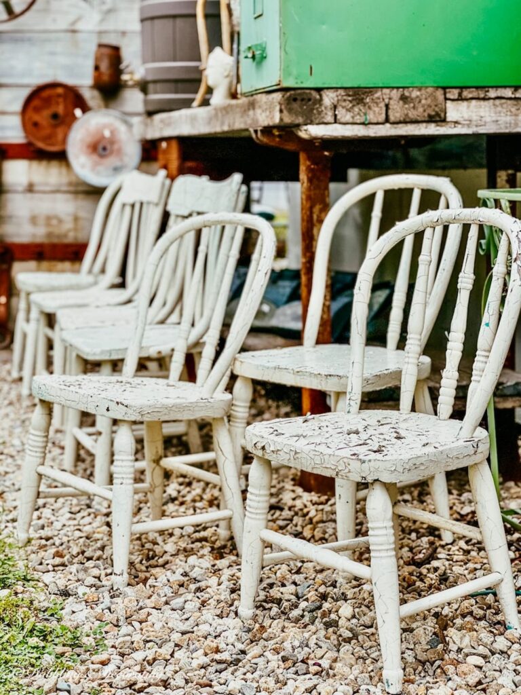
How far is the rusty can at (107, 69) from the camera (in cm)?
592.6
